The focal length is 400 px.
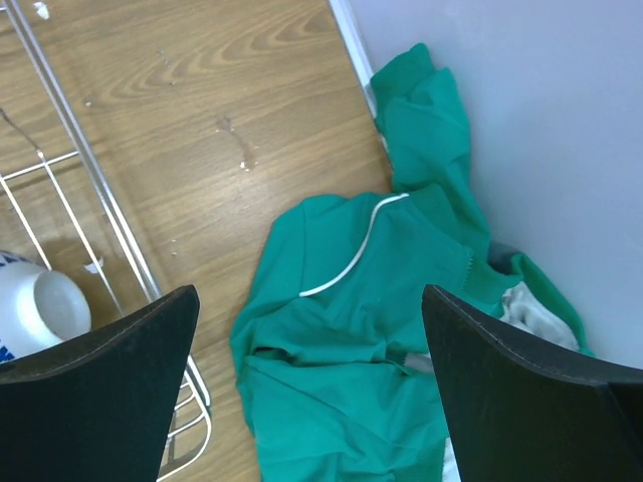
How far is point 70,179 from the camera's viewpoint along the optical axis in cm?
30.8

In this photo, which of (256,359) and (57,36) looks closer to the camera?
(256,359)

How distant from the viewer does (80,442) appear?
7.8 centimetres

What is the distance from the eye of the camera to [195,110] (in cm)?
33.0

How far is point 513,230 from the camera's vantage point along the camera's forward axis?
1.134ft

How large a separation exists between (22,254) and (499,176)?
38.8 cm

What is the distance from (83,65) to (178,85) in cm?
7.2

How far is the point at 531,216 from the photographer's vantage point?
319 millimetres

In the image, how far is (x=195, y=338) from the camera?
1.094 feet

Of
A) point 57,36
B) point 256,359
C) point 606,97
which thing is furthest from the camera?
point 57,36

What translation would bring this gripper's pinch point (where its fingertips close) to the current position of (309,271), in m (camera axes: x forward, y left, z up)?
(0.177, 0.006, -0.004)

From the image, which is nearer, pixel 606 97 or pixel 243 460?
pixel 606 97

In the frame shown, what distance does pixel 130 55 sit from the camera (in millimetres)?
317

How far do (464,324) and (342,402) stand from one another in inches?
7.84

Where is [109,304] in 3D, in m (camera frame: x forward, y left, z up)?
(0.317, 0.174, -0.050)

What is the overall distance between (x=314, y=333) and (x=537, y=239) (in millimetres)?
199

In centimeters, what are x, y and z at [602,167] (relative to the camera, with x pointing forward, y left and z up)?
(24.6, -17.6, 4.8)

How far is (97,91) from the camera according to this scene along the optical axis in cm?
31.2

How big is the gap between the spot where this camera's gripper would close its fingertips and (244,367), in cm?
17.2

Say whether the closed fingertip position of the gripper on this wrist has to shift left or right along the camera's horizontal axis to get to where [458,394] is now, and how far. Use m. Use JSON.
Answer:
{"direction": "right", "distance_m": 0.044}

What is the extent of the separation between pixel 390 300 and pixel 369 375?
0.068m

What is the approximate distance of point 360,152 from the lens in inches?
14.35

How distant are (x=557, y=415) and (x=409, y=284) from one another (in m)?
0.270

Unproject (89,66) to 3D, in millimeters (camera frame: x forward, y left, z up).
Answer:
(310, 186, 140)

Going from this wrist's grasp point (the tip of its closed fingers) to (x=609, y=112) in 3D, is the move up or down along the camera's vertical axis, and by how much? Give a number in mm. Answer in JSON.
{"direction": "up", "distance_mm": 96}

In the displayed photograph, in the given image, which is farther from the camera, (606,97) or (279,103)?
(279,103)

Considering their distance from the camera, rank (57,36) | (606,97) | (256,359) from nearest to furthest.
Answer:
(606,97)
(256,359)
(57,36)
